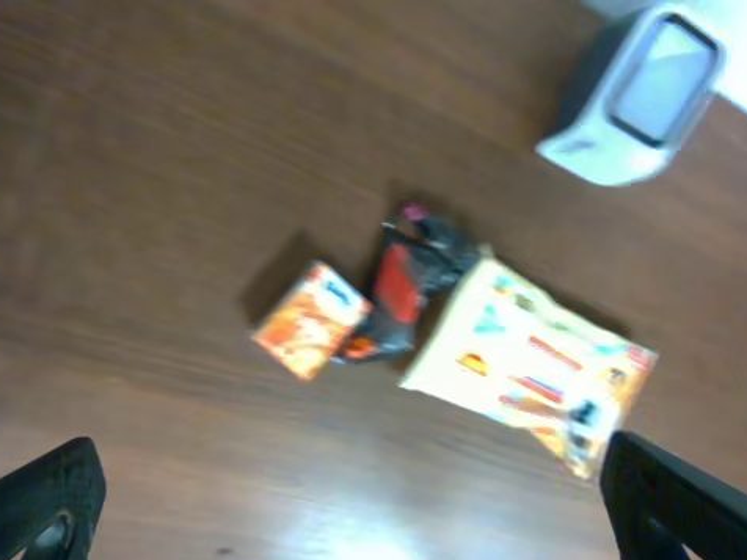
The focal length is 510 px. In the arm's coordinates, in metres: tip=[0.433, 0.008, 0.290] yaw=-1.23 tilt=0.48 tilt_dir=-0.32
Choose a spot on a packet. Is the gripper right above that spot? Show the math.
Packet: at (528, 369)
Spot straight below the gripper: (230, 295)
Offset right in the picture ≈ 0.241 m
Offset up in the picture ≈ -0.063 m
Picture right, in the arm's axes = (cos(yaw), sin(yaw)) = (cos(-1.23), sin(-1.23)) = (0.334, -0.942)
Picture up, in the arm's axes = (-sin(yaw), cos(yaw)) = (0.942, 0.334)
Move = offset right × picture right + offset up × picture up = 0.241 × (0.334, -0.942) + (-0.063) × (0.942, 0.334) = (0.021, -0.248) m
Target = tip + move = (0.433, 0.008) + (0.021, -0.248) = (0.454, -0.240) m
Distance to move = √(0.021² + (-0.248)²) = 0.249 m
Lined up (within 0.02 m)? 0.249 ≥ 0.02, so no
